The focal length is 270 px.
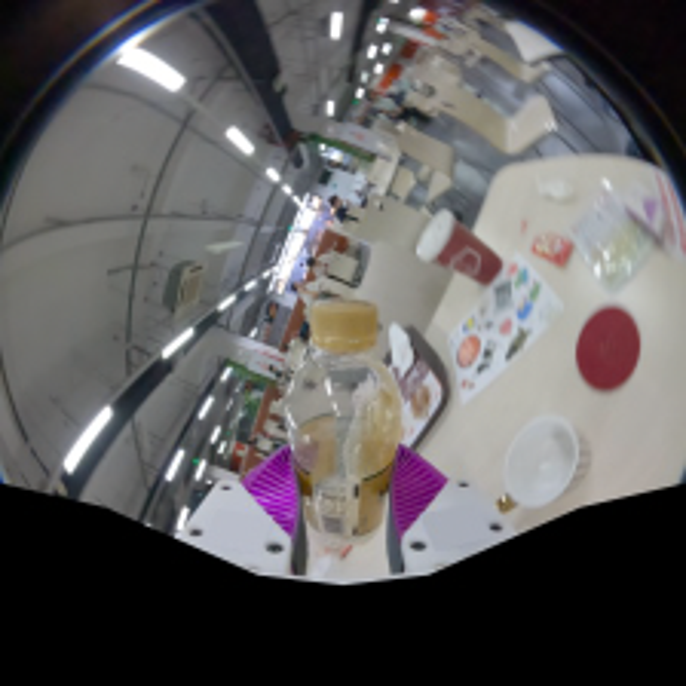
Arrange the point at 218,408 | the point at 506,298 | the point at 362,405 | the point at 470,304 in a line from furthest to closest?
1. the point at 218,408
2. the point at 470,304
3. the point at 506,298
4. the point at 362,405

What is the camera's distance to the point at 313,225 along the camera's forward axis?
663.3 cm

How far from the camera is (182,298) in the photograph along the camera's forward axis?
150.30 inches

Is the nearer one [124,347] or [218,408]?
[124,347]

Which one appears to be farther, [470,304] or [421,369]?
[421,369]

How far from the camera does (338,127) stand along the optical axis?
505.7 cm

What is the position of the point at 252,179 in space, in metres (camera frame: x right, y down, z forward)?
(-2.194, -3.869, 5.242)

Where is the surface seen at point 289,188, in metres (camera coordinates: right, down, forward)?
(-1.561, -4.322, 6.556)

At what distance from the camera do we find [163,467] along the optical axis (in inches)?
184.39

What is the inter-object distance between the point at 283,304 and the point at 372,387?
24.721 ft

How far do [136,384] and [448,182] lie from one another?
4476mm

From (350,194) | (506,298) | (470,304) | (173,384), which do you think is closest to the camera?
(506,298)

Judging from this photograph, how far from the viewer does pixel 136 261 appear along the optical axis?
291.6 centimetres

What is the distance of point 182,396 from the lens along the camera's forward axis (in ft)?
18.675

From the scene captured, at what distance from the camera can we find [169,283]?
11.896 feet

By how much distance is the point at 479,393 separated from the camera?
1.181ft

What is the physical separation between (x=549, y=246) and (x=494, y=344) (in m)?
0.179

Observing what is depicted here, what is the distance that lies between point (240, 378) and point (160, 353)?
403.9cm

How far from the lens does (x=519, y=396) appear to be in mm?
283

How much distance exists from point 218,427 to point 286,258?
5.422 meters

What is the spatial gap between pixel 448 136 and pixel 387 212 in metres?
3.073

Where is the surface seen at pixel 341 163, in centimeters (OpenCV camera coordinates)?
(-8.6, -470.3, 595.3)

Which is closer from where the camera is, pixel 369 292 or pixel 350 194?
pixel 369 292
